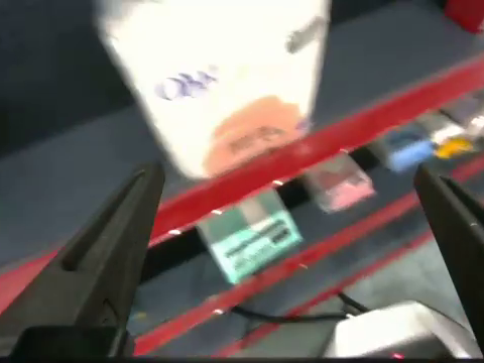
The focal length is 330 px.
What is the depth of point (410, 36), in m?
0.411
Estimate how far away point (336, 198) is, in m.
0.731
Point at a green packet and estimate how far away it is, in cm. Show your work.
Location: (250, 233)
Edges: (212, 255), (285, 209)
Size in pixels = √((285 - 212)² + (255 - 209)²) = 86 px
True size ≈ 17.3 cm
Depth = focal length · true size / size in pixels = 330 · 17.3 / 86 = 66.4 cm
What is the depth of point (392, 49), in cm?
39.9
